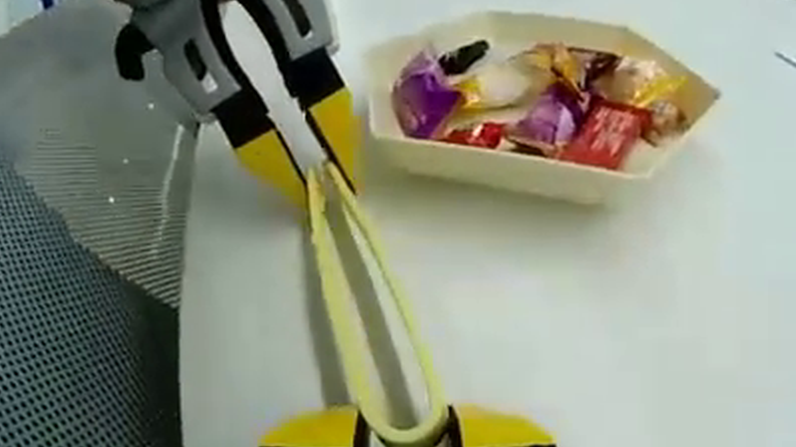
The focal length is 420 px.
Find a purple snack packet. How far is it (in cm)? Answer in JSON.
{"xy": [423, 100], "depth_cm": 21.3}
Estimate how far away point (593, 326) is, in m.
0.138
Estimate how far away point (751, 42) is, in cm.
33.4
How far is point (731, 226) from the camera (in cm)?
15.9
